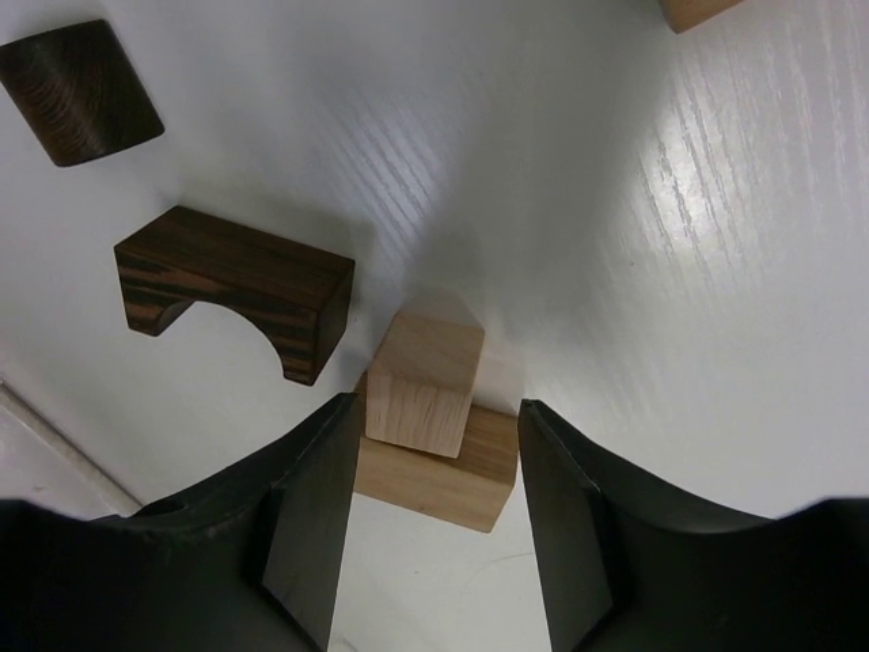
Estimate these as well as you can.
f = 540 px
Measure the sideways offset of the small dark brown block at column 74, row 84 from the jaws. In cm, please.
left 9.0

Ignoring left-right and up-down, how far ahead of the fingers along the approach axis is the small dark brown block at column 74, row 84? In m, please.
0.054

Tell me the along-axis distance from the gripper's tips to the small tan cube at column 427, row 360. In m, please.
0.014

